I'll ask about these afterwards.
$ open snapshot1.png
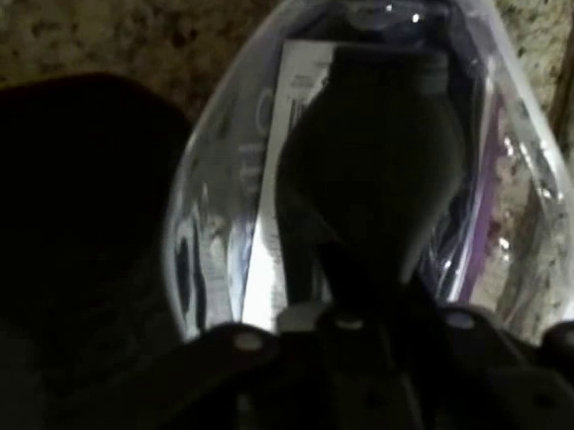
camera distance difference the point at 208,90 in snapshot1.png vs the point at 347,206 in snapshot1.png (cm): 13.2
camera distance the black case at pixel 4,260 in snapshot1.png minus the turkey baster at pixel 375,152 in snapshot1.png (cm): 2.9
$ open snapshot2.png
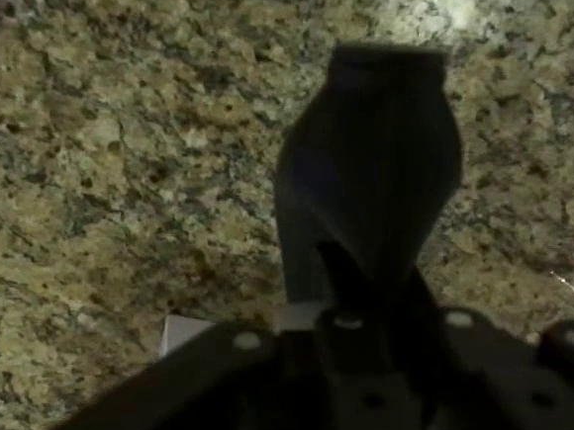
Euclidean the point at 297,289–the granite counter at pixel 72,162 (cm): 22.6
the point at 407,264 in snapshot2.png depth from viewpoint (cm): 14.2
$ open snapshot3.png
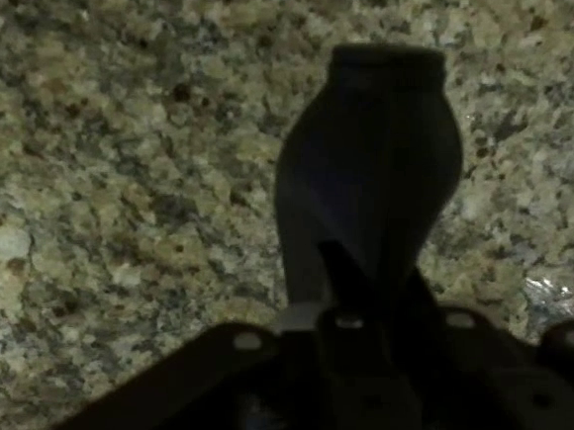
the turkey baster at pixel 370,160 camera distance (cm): 13.8
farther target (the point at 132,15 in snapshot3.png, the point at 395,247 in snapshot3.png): point at 132,15 in snapshot3.png
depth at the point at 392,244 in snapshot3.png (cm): 13.8
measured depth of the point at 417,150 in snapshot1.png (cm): 14.2
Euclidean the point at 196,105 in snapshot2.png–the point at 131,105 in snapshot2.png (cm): 3.2
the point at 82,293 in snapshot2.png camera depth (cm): 37.5
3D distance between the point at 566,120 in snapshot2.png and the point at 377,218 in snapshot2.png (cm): 27.8
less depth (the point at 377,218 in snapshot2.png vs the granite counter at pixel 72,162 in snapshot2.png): point at 377,218 in snapshot2.png
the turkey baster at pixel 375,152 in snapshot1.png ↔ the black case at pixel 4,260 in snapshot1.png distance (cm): 9.3
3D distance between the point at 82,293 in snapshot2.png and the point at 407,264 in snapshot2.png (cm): 26.9
